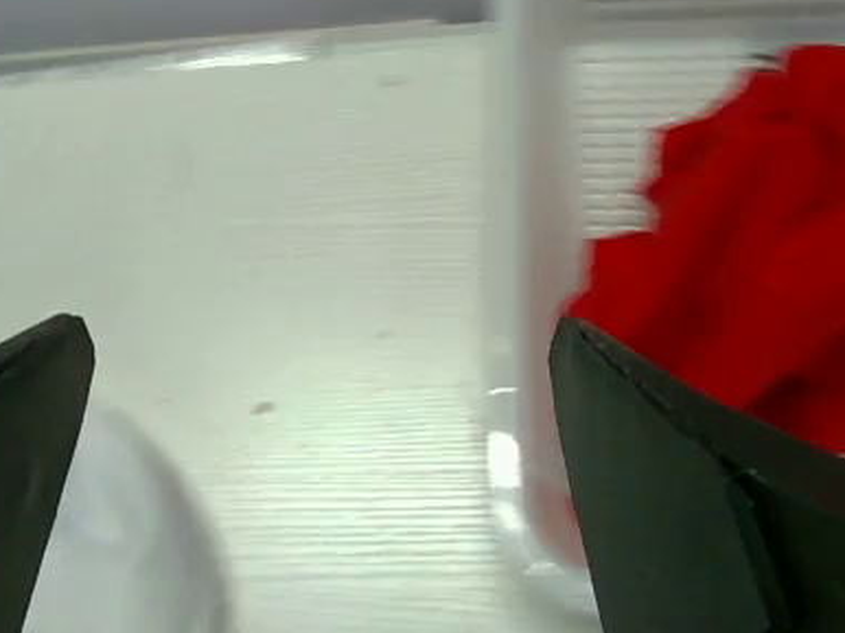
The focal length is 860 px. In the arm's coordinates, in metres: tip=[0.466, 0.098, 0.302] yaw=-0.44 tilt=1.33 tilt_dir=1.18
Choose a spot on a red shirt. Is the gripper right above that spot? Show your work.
Red shirt: pixel (826, 242)
Going straight down, the gripper lands at: (450, 532)
Offset right in the image: about 0.156 m
Offset up in the image: about 0.093 m
Image right, in the arm's axes = (cos(yaw), sin(yaw)) = (cos(-0.44), sin(-0.44)) = (0.905, -0.426)
Image up, in the arm's axes = (-sin(yaw), cos(yaw)) = (0.426, 0.905)
Move = offset right * image right + offset up * image up = 0.156 * (0.905, -0.426) + 0.093 * (0.426, 0.905) = (0.181, 0.018) m
Goal = tip + move = (0.466, 0.098) + (0.181, 0.018) = (0.647, 0.116) m
Distance to move = sqrt(0.181^2 + 0.018^2) = 0.182 m
Lined up (within 0.02 m)? 0.182 >= 0.02, so no
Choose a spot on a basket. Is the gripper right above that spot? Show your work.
Basket: pixel (530, 99)
Going straight down, the gripper lands at: (450, 532)
Offset right in the image: about 0.050 m
Offset up in the image: about 0.174 m
Image right, in the arm's axes = (cos(yaw), sin(yaw)) = (cos(-0.44), sin(-0.44)) = (0.905, -0.426)
Image up, in the arm's axes = (-sin(yaw), cos(yaw)) = (0.426, 0.905)
Move = offset right * image right + offset up * image up = 0.050 * (0.905, -0.426) + 0.174 * (0.426, 0.905) = (0.119, 0.136) m
Goal = tip + move = (0.466, 0.098) + (0.119, 0.136) = (0.585, 0.234) m
Distance to move = sqrt(0.119^2 + 0.136^2) = 0.181 m
Lined up (within 0.02 m)? 0.181 >= 0.02, so no
